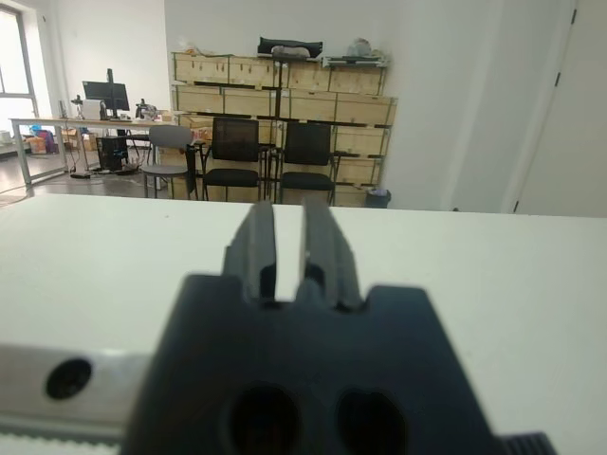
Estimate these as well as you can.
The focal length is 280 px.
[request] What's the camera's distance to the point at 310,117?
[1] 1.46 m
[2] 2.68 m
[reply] 2
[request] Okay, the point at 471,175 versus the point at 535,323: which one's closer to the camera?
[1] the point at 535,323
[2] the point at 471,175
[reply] 1
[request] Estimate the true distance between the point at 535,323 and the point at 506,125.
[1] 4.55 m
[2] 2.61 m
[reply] 2
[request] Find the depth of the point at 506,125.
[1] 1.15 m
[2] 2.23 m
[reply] 2
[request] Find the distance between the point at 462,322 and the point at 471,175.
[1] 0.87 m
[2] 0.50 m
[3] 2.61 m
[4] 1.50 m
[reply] 3
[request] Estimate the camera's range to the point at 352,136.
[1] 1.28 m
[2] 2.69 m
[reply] 2
